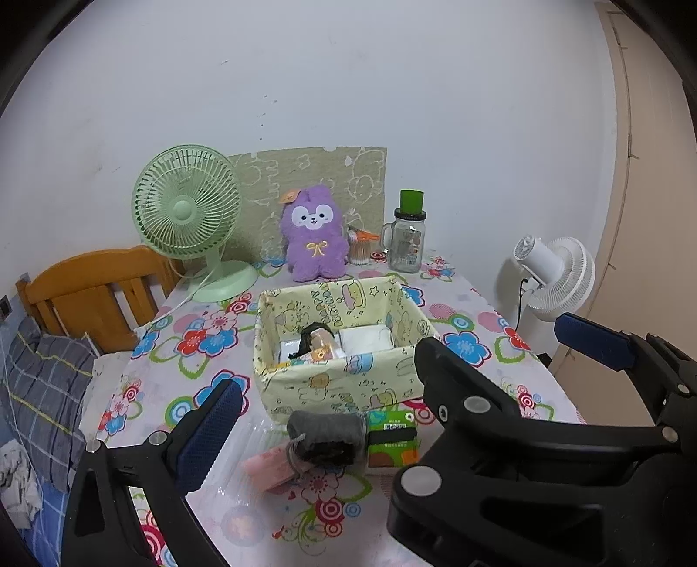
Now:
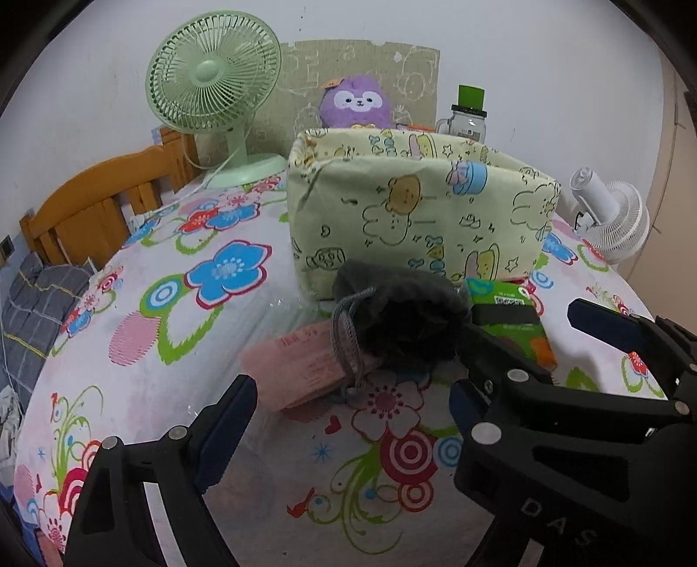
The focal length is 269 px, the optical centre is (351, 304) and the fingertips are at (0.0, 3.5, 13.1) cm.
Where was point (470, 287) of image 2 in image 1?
[369, 419]
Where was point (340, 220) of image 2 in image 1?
[286, 396]
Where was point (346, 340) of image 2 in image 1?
[293, 458]
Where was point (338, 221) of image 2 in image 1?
[285, 396]
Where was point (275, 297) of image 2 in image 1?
[256, 422]
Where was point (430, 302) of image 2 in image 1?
[333, 441]
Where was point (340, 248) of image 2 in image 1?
[288, 406]
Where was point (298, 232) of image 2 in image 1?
[264, 400]
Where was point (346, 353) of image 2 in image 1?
[294, 464]
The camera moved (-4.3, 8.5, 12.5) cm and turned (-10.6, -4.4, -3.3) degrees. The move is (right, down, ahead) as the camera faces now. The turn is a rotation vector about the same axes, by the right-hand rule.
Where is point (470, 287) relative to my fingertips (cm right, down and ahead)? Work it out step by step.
Match in image 1: (369, 419)
Lens distortion: too large to triangulate
Depth: about 16.6 cm
Right of the camera: about 7.9 cm
Down from the camera: about -1.1 cm
From the fingertips = (right, down, depth) - fingertips = (7.9, -1.1, 16.6) - (0.0, 3.5, 13.1) = (7.9, -4.6, 3.5) cm
Between the fingers? no
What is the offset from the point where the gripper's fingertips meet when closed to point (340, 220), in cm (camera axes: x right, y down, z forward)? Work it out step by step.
Match in image 1: (286, 396)
Lens distortion: too large to triangulate
Depth: about 14.1 cm
Right of the camera: about -0.6 cm
Down from the camera: about -4.6 cm
From the fingertips = (right, down, depth) - fingertips = (-0.6, -4.6, 14.1) - (0.0, 3.5, 13.1) = (-0.6, -8.1, 1.0) cm
Between the fingers? no
